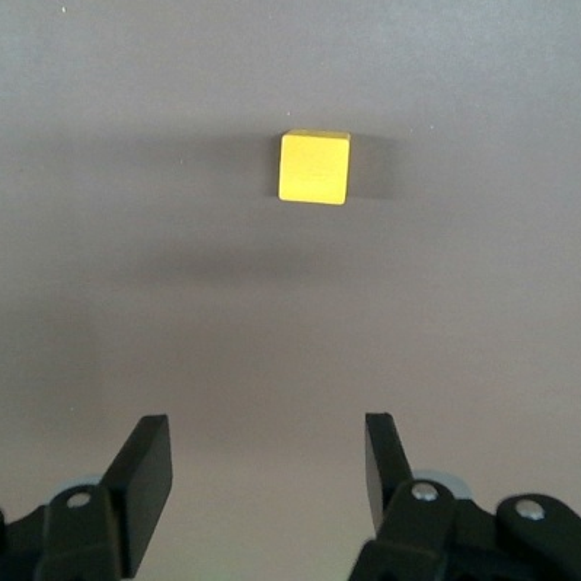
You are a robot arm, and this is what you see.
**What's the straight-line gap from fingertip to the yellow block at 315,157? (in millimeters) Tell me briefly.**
281 millimeters from the fingertips.

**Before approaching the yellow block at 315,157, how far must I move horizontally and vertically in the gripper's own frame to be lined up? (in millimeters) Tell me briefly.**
Go 22 millimeters right and 86 millimeters up.

